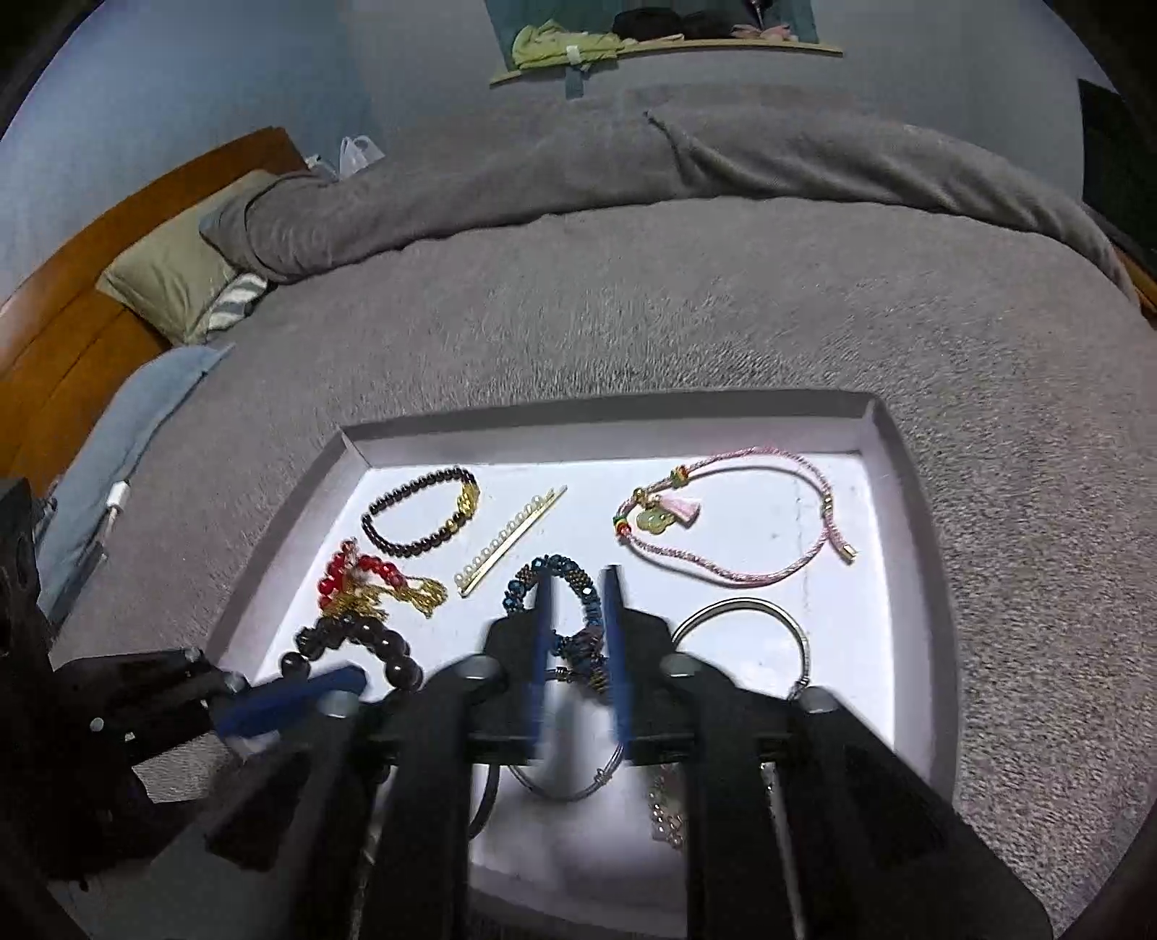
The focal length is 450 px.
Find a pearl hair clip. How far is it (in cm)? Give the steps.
Location: (468, 579)
Endpoints: (458, 588), (551, 489)
Size in the image = √((551 - 458)² + (588 - 489)²) = 136 px
Actual size ≈ 6.2 cm
Depth = focal length · actual size / size in the image = 450 · 6.2 / 136 = 20.5 cm
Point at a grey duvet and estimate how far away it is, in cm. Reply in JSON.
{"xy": [652, 239], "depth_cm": 39.6}
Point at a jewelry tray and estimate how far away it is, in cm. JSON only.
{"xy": [889, 687], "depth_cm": 10.6}
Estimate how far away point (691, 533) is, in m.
0.171
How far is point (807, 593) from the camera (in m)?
0.139
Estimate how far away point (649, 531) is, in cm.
17.7
